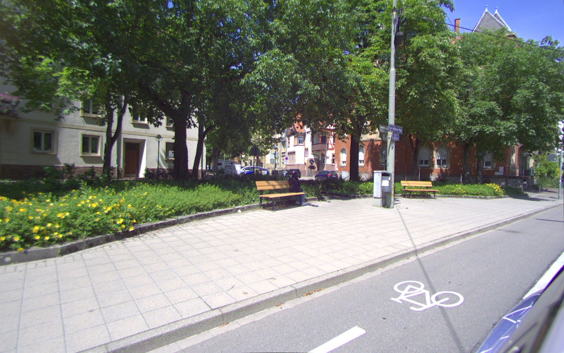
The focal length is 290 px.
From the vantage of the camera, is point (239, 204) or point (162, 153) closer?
point (239, 204)

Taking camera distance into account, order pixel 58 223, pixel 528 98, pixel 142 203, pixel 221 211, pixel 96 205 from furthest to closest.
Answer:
pixel 528 98 → pixel 221 211 → pixel 142 203 → pixel 96 205 → pixel 58 223

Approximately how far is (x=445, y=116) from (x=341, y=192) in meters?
7.27

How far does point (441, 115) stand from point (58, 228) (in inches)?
674

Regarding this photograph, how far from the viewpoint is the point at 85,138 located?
27.0m

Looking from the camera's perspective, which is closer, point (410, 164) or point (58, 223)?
point (58, 223)

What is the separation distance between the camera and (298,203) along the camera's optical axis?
10.3m

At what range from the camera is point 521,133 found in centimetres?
1794

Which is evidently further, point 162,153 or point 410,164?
point 410,164

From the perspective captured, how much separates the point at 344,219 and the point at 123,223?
205 inches

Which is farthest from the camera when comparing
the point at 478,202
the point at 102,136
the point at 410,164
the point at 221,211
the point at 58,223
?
the point at 410,164

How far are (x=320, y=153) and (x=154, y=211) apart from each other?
53.4 m

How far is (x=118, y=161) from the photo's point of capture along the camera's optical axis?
24711mm

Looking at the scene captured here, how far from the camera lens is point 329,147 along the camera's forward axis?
55.1 meters

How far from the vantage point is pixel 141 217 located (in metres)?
5.84

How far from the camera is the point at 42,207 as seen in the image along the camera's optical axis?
471cm

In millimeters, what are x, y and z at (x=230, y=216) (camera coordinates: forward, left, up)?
(7287, 1197, -1055)

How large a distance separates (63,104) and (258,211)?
667 inches

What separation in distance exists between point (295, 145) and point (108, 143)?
44.2 meters

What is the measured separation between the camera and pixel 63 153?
21708mm

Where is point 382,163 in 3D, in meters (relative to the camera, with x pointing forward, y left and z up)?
(36.01, -12.83, 1.09)

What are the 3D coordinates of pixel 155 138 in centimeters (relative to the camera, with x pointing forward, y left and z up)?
(2690, 1131, 309)

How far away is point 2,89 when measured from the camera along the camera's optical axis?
1884 centimetres
